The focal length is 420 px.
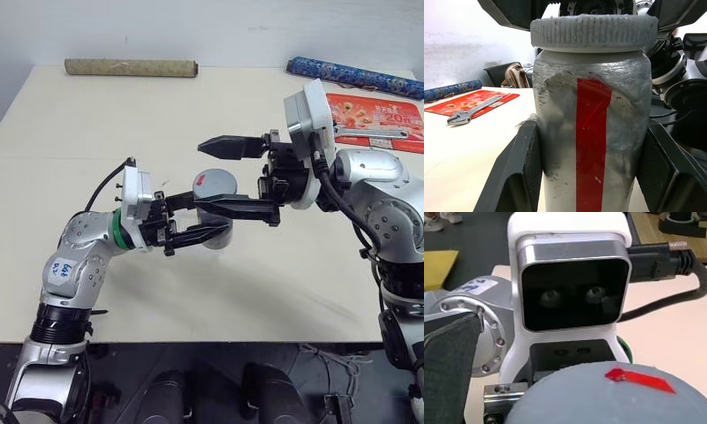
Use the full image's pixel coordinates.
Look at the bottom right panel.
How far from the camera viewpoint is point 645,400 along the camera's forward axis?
3.24 inches

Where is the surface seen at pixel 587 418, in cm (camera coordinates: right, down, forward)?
(0.4, 1.8, 7.8)

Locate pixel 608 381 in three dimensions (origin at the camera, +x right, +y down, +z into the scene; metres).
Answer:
(0.009, 0.013, 0.087)

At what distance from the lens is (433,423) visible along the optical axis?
2.96 inches

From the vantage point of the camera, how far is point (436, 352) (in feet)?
0.256

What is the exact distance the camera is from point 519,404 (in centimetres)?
8.7

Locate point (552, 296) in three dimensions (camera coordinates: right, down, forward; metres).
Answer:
(-0.004, -0.009, 0.157)

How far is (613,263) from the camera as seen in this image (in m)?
0.148

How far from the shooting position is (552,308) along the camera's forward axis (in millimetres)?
163

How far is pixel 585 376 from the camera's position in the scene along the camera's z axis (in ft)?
0.290

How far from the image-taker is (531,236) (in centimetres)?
14.8

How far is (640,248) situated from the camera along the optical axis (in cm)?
18.2

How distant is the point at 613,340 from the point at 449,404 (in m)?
0.115
